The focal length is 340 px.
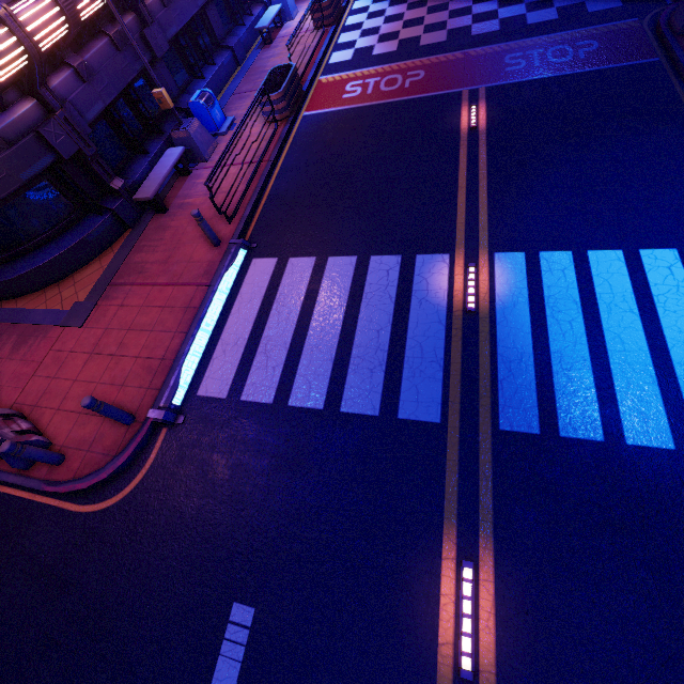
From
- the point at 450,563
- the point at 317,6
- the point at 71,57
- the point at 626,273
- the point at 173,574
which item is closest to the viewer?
the point at 450,563

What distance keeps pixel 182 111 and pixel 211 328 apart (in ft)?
32.6

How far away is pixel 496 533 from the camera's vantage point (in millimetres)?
4746

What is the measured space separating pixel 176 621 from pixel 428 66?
16306 mm

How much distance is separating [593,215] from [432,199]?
341 centimetres

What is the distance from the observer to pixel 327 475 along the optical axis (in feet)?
18.6

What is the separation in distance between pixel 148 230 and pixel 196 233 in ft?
6.14

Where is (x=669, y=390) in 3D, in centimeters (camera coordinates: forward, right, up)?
(515, 493, -73)

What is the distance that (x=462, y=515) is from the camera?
16.2 ft

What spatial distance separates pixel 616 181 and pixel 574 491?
674 cm

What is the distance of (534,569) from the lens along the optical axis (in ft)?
14.6

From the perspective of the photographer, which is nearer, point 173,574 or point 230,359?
point 173,574

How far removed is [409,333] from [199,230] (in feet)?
22.6

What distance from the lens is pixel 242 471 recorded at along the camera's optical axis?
6.03 m

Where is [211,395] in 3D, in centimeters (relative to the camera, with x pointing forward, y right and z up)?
(700, -268, -110)

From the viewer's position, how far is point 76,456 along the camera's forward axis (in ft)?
22.2

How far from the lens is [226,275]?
8539mm

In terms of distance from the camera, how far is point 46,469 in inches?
266

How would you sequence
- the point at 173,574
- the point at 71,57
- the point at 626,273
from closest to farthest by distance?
the point at 173,574 → the point at 626,273 → the point at 71,57

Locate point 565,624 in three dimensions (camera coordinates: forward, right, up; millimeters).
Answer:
(4133, 2706, -3416)

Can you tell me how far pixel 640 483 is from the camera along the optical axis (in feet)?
15.3

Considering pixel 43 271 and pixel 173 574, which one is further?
pixel 43 271

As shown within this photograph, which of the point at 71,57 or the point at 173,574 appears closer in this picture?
the point at 173,574
